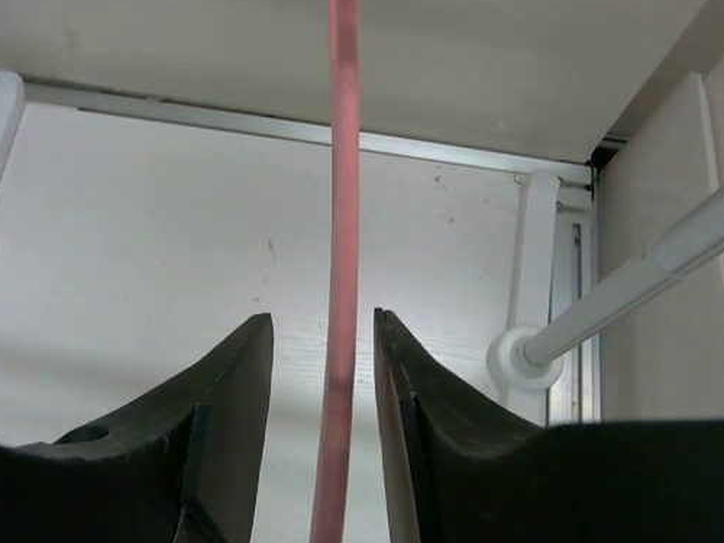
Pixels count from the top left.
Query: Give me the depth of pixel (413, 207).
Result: The range from the camera to pixel (413, 207) is 565 millimeters.
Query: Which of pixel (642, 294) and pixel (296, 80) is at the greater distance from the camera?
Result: Of the two, pixel (642, 294) and pixel (296, 80), the farther is pixel (296, 80).
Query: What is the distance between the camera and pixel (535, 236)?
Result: The depth of pixel (535, 236) is 544 millimeters.
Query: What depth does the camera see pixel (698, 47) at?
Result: As far as I can tell, pixel (698, 47) is 447 millimeters from the camera.
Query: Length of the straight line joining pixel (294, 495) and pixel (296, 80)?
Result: In the real scene, pixel (294, 495) and pixel (296, 80) are separated by 377 millimeters, point to point.
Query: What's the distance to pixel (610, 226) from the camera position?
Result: Pixel (610, 226) has a depth from the camera of 566 millimeters.
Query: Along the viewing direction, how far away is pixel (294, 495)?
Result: The camera sees pixel (294, 495) at a depth of 468 millimeters.
